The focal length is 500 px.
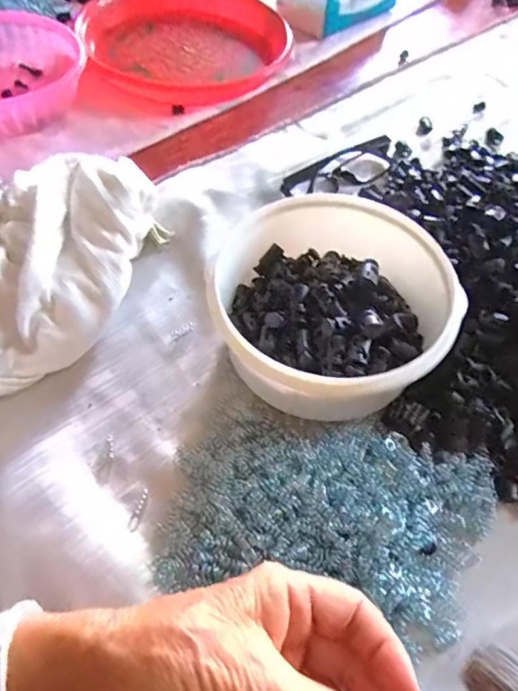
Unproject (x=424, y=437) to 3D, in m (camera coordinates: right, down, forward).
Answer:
(0.113, 0.063, 0.342)

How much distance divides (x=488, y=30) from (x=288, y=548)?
782 mm

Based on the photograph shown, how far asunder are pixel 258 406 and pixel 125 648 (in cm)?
18.9

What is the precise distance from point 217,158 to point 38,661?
0.443 metres

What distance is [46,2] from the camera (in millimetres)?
706

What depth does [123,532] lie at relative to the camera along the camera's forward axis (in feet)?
1.025

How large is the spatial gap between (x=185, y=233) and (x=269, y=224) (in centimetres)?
10.2

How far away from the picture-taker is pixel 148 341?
398mm

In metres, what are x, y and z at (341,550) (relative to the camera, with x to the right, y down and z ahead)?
(0.049, 0.121, 0.298)

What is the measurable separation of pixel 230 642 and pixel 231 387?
7.68 inches

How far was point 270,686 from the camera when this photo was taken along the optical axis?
7.42 inches

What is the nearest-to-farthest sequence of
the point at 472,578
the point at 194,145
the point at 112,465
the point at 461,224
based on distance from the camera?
1. the point at 472,578
2. the point at 112,465
3. the point at 461,224
4. the point at 194,145

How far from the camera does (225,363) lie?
38.2cm

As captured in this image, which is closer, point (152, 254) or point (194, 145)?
point (152, 254)

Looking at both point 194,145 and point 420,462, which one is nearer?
point 420,462

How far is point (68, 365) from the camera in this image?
381mm

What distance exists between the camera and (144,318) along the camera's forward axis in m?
0.409

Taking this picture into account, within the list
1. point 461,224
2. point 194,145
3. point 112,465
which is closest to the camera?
point 112,465

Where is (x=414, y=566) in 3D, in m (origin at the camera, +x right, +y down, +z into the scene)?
(0.094, 0.132, 0.301)

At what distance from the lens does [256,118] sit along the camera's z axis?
1.915 feet

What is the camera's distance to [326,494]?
1.025 feet

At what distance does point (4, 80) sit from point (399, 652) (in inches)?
29.58

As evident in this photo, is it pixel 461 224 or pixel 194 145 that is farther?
pixel 194 145
